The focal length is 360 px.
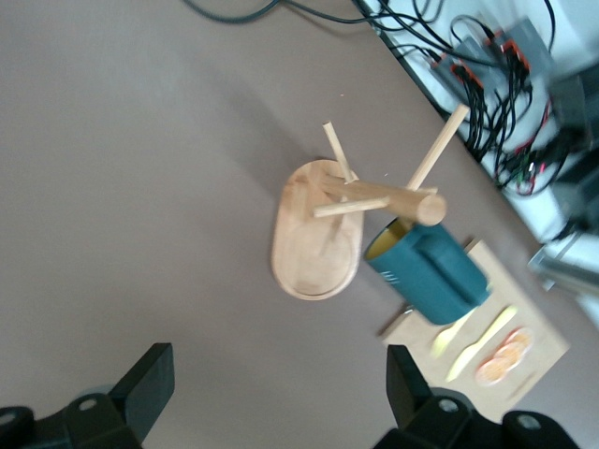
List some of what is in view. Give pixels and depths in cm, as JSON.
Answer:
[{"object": "cup", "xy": [429, 274], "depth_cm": 32.0}]

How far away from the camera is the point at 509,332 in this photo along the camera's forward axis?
0.668 meters

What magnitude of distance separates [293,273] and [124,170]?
281mm

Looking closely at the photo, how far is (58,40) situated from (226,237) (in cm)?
32.2

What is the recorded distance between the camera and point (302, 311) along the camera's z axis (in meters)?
0.586

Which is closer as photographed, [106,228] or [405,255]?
[405,255]

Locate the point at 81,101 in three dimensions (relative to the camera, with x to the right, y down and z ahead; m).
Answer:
(-0.282, -0.163, 0.460)

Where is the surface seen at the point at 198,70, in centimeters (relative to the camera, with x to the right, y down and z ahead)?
(-13.9, -21.2, 48.4)

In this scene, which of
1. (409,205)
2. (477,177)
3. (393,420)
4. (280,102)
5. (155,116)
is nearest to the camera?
(409,205)

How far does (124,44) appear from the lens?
1.506 ft

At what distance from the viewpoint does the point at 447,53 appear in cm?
53.0

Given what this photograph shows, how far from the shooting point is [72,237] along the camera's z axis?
48.8 cm

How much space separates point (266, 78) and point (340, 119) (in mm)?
122

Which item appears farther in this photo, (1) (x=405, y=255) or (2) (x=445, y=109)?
(2) (x=445, y=109)

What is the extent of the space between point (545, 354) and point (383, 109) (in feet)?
1.883

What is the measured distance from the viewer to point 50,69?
17.55 inches

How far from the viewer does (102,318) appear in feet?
1.697

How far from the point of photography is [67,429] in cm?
9.5
